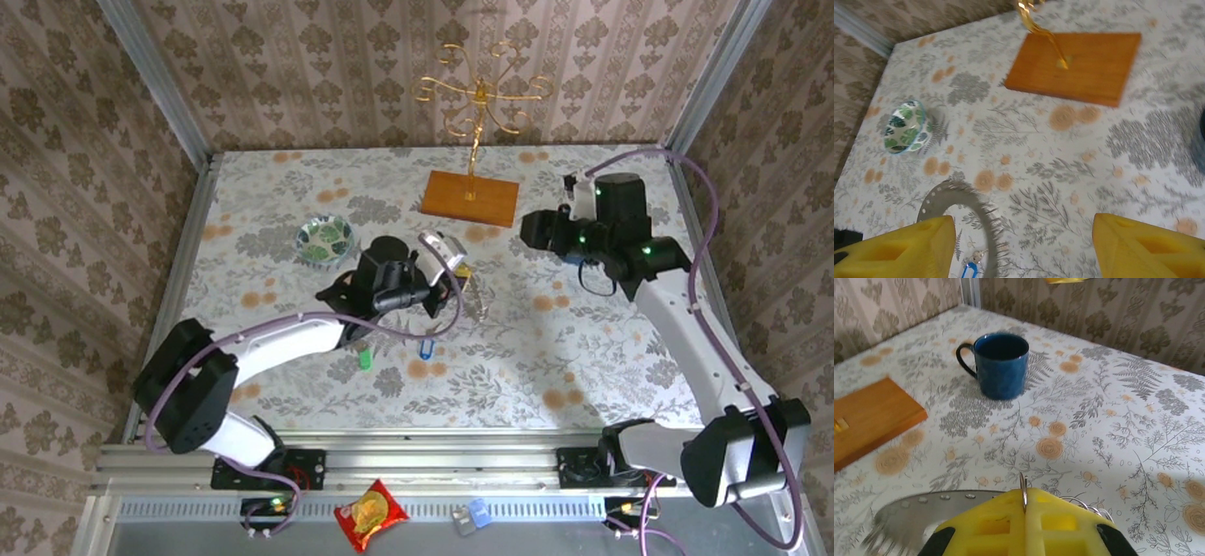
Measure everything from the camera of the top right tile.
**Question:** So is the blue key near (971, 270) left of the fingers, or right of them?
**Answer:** left

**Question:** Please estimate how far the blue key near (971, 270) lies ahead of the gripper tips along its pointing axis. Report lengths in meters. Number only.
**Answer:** 0.162

